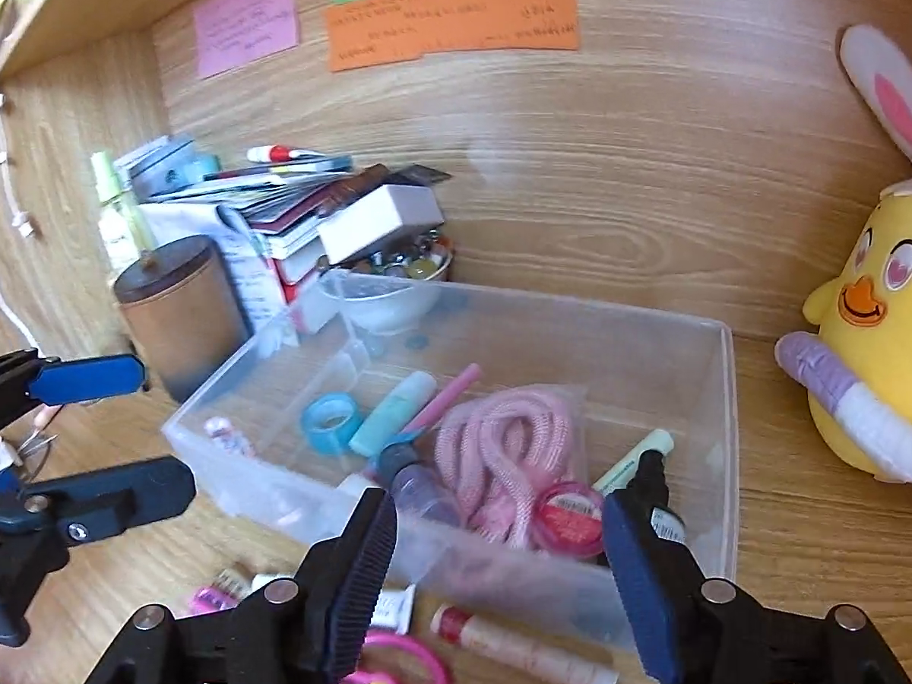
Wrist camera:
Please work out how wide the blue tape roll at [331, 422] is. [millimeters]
around 40 mm

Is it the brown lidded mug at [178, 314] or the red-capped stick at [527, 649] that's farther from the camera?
the brown lidded mug

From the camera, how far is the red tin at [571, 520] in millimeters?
around 179 mm

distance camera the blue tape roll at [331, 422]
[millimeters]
around 281 mm

